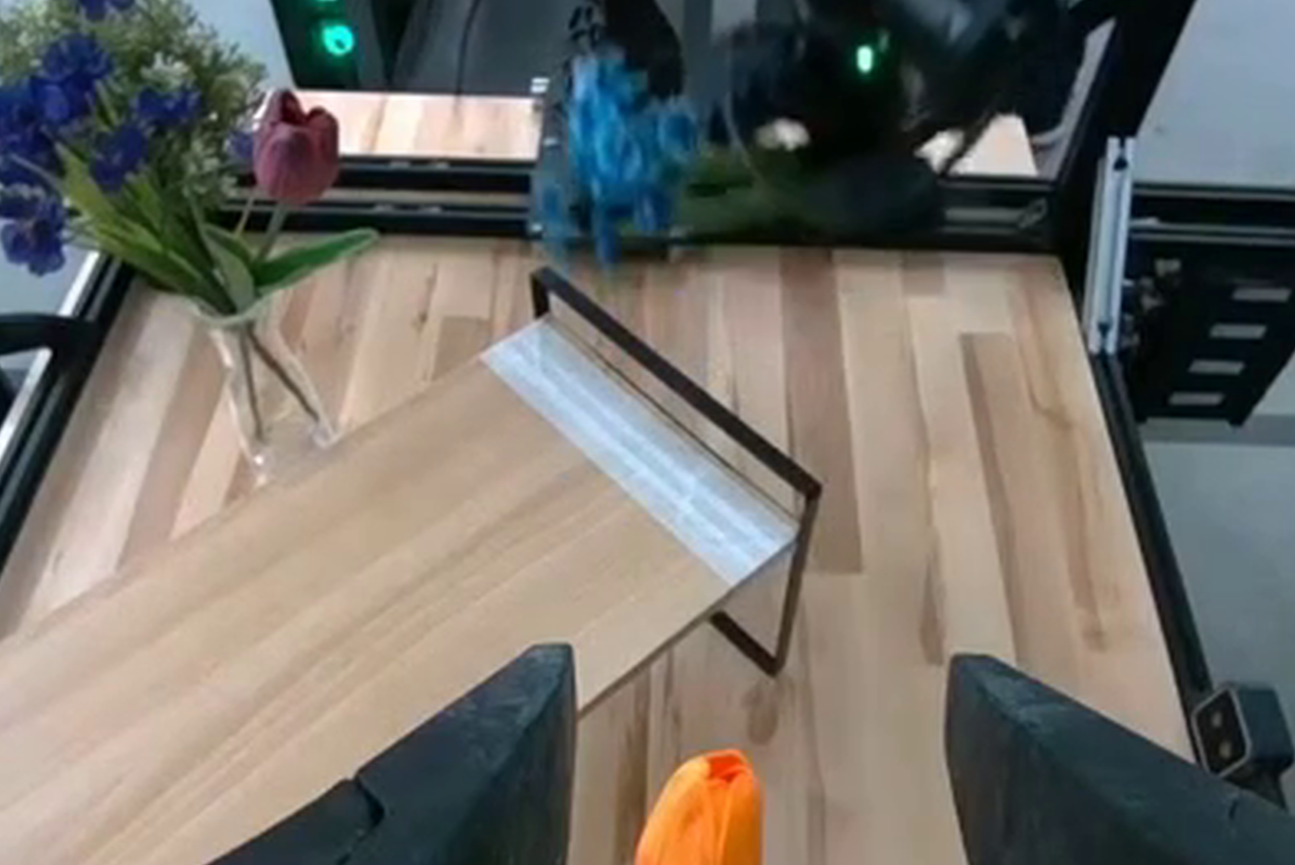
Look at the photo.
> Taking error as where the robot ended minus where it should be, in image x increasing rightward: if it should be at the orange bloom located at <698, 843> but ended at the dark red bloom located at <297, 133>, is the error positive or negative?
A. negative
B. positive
A.
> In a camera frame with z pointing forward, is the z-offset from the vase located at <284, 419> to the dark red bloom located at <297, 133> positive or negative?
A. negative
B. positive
A.
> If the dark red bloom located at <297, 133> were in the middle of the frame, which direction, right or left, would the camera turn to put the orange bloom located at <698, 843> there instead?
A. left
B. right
B.
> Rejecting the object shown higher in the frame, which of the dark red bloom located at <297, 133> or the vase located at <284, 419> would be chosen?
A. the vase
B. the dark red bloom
A.
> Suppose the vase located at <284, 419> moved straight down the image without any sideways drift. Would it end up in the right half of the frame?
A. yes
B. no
B.
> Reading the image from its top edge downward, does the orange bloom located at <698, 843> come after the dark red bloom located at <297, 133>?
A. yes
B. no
A.
